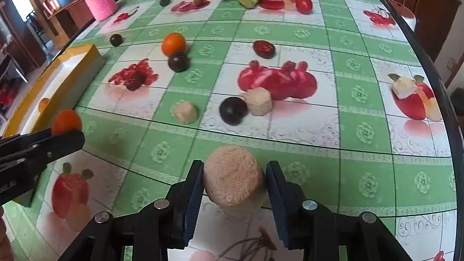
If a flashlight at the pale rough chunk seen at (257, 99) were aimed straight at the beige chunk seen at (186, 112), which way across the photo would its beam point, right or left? left
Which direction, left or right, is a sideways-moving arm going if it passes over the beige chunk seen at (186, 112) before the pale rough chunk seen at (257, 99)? right
